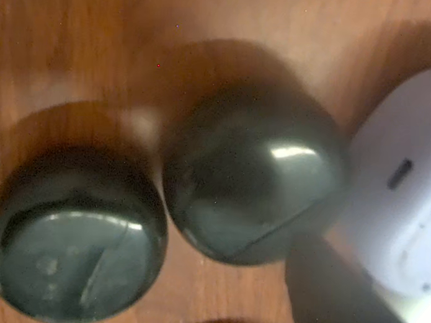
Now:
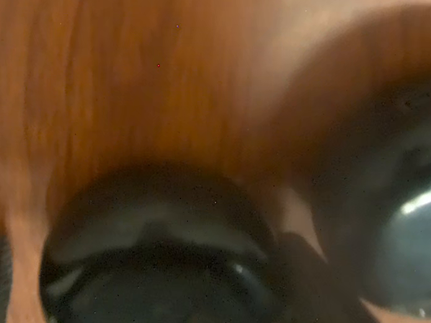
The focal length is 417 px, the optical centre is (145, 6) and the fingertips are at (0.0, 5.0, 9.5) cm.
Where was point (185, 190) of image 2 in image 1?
[94, 162]
